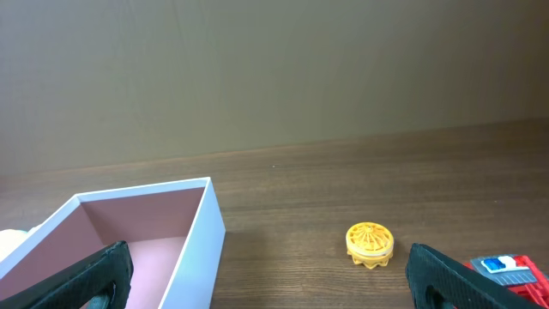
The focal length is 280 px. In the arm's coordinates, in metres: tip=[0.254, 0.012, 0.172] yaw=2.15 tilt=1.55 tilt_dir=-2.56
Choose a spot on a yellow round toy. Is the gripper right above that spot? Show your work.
Yellow round toy: pixel (370, 245)
Spot straight below the gripper: below the picture
Gap right in the picture ≈ 0.084 m
Gap up in the picture ≈ 0.161 m
Picture right, in the arm's axes = (cos(yaw), sin(yaw)) = (cos(2.15), sin(2.15)) = (-0.547, 0.837)
Picture up, in the arm's axes = (-sin(yaw), cos(yaw)) = (-0.837, -0.547)
Move = gap right × picture right + gap up × picture up = 0.084 × (-0.547, 0.837) + 0.161 × (-0.837, -0.547) = (-0.181, -0.018) m
Goal = tip + move = (0.254, 0.012) + (-0.181, -0.018) = (0.073, -0.006) m
Distance to move = √((-0.181)² + (-0.018)²) = 0.182 m
Lined up (within 0.02 m)? 0.182 ≥ 0.02, so no
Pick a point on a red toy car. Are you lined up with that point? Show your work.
Red toy car: pixel (503, 266)
Spot straight below the gripper: below the picture
Gap right in the picture ≈ 0.159 m
Gap up in the picture ≈ 0.082 m
Picture right, in the arm's axes = (cos(yaw), sin(yaw)) = (cos(2.15), sin(2.15)) = (-0.547, 0.837)
Picture up, in the arm's axes = (-sin(yaw), cos(yaw)) = (-0.837, -0.547)
Move = gap right × picture right + gap up × picture up = 0.159 × (-0.547, 0.837) + 0.082 × (-0.837, -0.547) = (-0.156, 0.088) m
Goal = tip + move = (0.254, 0.012) + (-0.156, 0.088) = (0.098, 0.100) m
Distance to move = √((-0.156)² + 0.088²) = 0.179 m
Lined up (within 0.02 m)? 0.179 ≥ 0.02, so no
